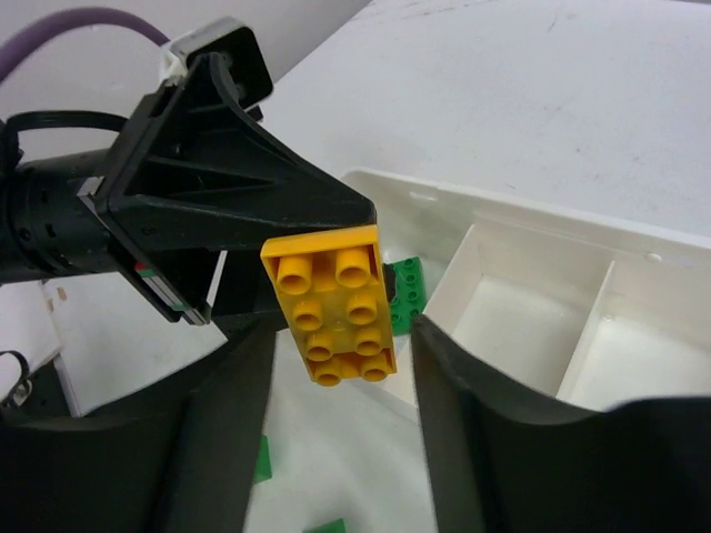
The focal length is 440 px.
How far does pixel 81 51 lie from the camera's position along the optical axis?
52.0cm

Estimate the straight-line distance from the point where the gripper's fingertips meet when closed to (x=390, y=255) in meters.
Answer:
0.24

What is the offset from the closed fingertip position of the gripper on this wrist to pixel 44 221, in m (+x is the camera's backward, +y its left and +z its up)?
(-0.032, 0.125, 0.039)

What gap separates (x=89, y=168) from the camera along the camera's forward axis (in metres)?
0.18

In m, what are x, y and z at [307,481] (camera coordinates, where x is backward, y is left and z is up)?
(-0.308, 0.036, -0.149)

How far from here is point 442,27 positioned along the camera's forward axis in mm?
546

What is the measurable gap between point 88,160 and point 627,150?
1.246 feet

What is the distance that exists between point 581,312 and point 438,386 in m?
0.25

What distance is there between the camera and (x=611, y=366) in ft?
0.90

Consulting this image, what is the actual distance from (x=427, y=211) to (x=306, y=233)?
0.20m

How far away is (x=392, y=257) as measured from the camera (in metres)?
0.38

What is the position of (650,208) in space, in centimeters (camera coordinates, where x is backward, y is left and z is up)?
(-32.3, -21.7, 4.6)

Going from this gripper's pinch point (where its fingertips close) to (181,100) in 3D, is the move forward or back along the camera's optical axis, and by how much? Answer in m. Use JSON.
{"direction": "forward", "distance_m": 0.023}

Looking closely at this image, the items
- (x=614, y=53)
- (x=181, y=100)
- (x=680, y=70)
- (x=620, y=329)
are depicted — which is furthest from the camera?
(x=614, y=53)

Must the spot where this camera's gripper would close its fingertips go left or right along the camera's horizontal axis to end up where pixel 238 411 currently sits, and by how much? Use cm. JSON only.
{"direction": "left", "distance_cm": 1.9}

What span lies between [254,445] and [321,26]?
2.391 feet

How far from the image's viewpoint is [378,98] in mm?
515

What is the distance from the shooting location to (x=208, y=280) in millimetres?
195

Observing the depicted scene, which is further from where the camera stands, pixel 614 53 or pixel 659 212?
pixel 614 53

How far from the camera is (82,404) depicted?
0.42m

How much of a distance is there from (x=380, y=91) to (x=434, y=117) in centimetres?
9.5

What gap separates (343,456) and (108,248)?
216 mm

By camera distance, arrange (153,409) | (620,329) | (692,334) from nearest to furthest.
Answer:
(153,409), (692,334), (620,329)

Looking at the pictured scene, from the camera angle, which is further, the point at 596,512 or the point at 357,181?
the point at 357,181

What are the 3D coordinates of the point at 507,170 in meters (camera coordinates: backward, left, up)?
(-0.389, -0.133, 0.088)

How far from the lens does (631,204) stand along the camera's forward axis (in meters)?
0.33

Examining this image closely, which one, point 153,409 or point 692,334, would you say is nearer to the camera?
point 153,409
